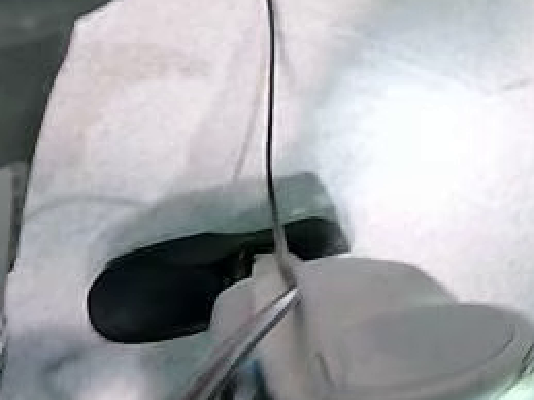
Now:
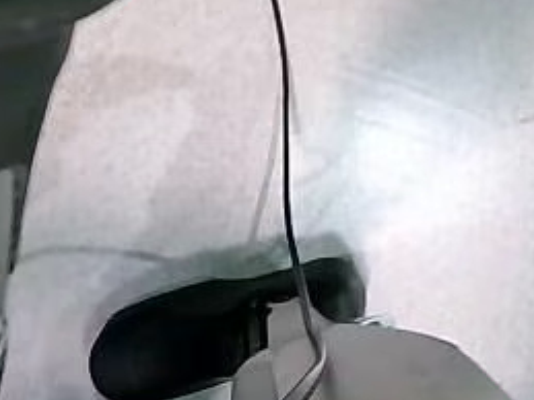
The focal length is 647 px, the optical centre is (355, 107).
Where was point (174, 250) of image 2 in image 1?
[168, 206]
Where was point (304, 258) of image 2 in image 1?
[288, 213]
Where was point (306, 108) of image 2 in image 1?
[294, 75]
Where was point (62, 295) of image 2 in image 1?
[63, 252]
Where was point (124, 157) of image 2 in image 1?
[120, 122]
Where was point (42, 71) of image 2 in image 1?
on the gripper
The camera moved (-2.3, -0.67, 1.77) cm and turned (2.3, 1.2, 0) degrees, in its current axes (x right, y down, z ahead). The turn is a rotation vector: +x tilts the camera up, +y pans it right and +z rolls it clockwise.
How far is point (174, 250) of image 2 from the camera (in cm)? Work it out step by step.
Same point in image 1: (168, 206)
Lens distortion: small
Without the rotation = (168, 206) rotated by (-2.3, -1.2, 0) degrees = (152, 233)
Disparity in x = 152 − 174 = -22 px
Pixels from centre = 152 − 355 = -203 px
Depth = (focal length × move right − pixels from centre × move ahead) ÷ disparity = (647 × (-2.3) − (-203) × 1.77) ÷ (-22) = (-1488.1 − (-359.31)) ÷ (-22) = -1128.79 ÷ (-22) = 51.3 cm
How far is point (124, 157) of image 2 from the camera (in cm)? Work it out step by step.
Same point in image 1: (120, 122)
Lens distortion: small
Without the rotation = (120, 122) rotated by (-2.3, -1.2, 0) degrees = (104, 148)
Disparity in x = 104 − 124 = -20 px
Pixels from centre = 104 − 355 = -251 px
Depth = (focal length × move right − pixels from centre × move ahead) ÷ disparity = (647 × (-2.3) − (-251) × 1.77) ÷ (-20) = (-1488.1 − (-444.27)) ÷ (-20) = -1043.83 ÷ (-20) = 52.2 cm
